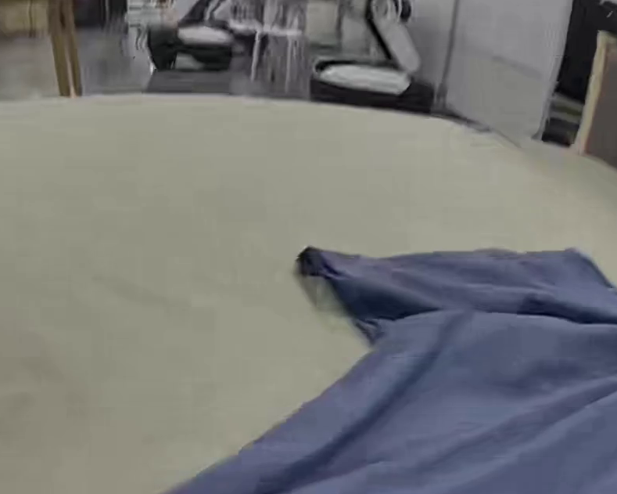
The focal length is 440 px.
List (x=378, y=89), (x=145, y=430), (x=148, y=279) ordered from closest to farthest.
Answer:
(x=145, y=430), (x=148, y=279), (x=378, y=89)

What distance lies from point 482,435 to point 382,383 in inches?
3.02

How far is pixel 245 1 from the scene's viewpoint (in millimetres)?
4258

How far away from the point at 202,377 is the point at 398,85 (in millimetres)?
2460

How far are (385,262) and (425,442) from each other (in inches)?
7.98

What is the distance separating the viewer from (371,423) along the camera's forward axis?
0.783 ft

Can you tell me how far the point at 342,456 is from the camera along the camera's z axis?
21.8 cm

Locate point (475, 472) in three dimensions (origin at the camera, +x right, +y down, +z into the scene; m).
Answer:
(0.080, 0.091, 0.175)

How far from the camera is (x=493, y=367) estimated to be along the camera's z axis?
29.6 cm

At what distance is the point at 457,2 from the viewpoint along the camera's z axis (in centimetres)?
307.5

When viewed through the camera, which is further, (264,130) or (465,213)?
(264,130)

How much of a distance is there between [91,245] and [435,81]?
3.618m

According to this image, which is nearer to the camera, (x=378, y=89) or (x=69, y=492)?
(x=69, y=492)

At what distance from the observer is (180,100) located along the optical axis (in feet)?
2.729

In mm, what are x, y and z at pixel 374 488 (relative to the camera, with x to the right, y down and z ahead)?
(31, 89, 157)

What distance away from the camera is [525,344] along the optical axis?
31.4 cm

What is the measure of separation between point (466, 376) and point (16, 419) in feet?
0.917

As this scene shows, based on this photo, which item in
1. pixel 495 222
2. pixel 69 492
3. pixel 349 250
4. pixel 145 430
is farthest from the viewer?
pixel 495 222

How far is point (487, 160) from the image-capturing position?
0.826m

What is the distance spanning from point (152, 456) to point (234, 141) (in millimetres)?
514

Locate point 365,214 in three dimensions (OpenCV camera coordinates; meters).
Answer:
(0.063, -0.036, 0.494)

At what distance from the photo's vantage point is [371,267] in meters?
0.362

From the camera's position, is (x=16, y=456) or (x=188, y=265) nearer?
(x=16, y=456)
